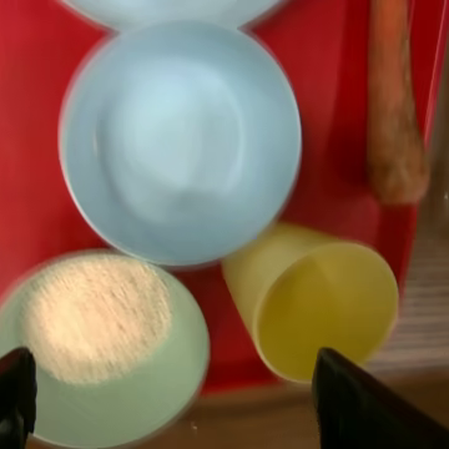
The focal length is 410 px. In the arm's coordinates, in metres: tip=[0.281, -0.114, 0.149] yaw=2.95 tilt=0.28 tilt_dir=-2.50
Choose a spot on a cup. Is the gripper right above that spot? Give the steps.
Cup: pixel (311, 281)
Spot straight below the gripper: (128, 228)
Error right in the picture: about 0.097 m
Error up in the picture: about -0.026 m
Picture right, in the arm's axes = (cos(yaw), sin(yaw)) = (cos(2.95), sin(2.95)) = (-0.982, 0.190)
Picture up, in the arm's axes = (-sin(yaw), cos(yaw)) = (-0.190, -0.982)
Move = error right * picture right + error up * picture up = 0.097 * (-0.982, 0.190) + (-0.026) * (-0.190, -0.982) = (-0.090, 0.044) m
Goal = tip + move = (0.281, -0.114) + (-0.090, 0.044) = (0.191, -0.070) m
Length of the move = sqrt((-0.090)^2 + 0.044^2) = 0.100 m
Lined up (within 0.02 m)? 0.100 >= 0.02, so no
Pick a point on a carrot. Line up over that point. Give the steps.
Carrot: pixel (397, 151)
Spot straight below the gripper: (128, 228)
Error right in the picture: about 0.158 m
Error up in the picture: about 0.042 m
Picture right, in the arm's axes = (cos(yaw), sin(yaw)) = (cos(2.95), sin(2.95)) = (-0.982, 0.190)
Picture up, in the arm's axes = (-sin(yaw), cos(yaw)) = (-0.190, -0.982)
Move = error right * picture right + error up * picture up = 0.158 * (-0.982, 0.190) + 0.042 * (-0.190, -0.982) = (-0.163, -0.011) m
Goal = tip + move = (0.281, -0.114) + (-0.163, -0.011) = (0.118, -0.125) m
Length of the move = sqrt((-0.163)^2 + (-0.011)^2) = 0.163 m
Lined up already (within 0.02 m)? 0.163 >= 0.02, so no
